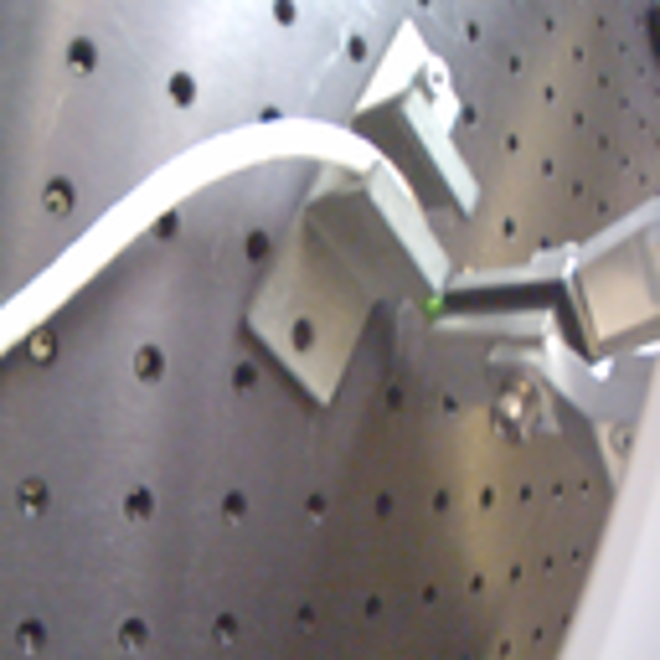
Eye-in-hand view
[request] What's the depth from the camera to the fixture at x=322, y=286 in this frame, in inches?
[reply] About 5.6 inches
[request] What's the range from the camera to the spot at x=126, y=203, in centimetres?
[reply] About 10.5 centimetres
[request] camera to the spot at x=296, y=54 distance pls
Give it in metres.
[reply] About 0.138 metres
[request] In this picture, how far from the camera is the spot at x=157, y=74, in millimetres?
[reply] About 117 millimetres
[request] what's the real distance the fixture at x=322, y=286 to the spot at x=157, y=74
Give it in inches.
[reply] About 2.3 inches
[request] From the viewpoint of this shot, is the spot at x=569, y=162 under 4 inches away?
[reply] No
